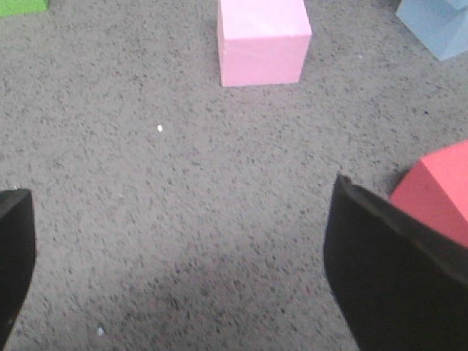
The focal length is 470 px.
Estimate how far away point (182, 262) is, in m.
0.305
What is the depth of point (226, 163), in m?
0.344
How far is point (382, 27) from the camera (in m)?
0.407
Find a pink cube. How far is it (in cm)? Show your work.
Position in the image: (263, 20)
Endpoints: (218, 34), (311, 29)
Size in the image = √((311 − 218)² + (34 − 29)²) = 93 px
Physical size ≈ 6.5 cm
Depth = focal length × physical size / size in the image = 470 × 6.5 / 93 = 32.8 cm
